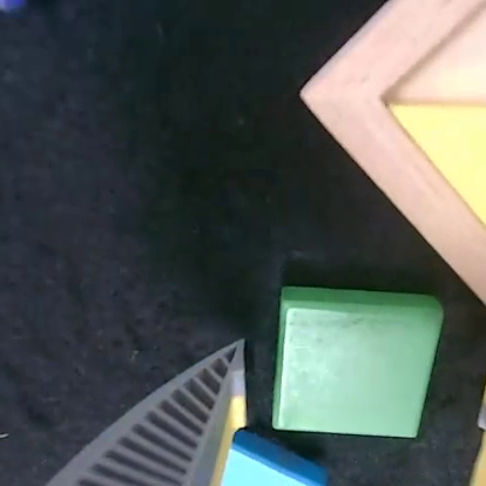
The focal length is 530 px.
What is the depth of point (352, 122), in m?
0.10
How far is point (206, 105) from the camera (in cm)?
10.4
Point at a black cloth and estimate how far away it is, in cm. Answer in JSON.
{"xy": [90, 211], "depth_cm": 11.3}
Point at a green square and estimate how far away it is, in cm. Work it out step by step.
Position in the image: (356, 362)
Edges: (276, 357), (432, 367)
Size in pixels = √((432 - 276)² + (367 - 357)²) = 156 px
True size ≈ 3.5 cm
Distance from the camera = focal length × true size / size in pixels = 530 × 3.5 / 156 = 11.9 cm
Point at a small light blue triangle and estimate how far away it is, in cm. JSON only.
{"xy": [268, 470], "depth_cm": 13.1}
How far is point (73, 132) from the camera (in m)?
0.11
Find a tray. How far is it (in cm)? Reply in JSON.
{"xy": [443, 223], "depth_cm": 10.9}
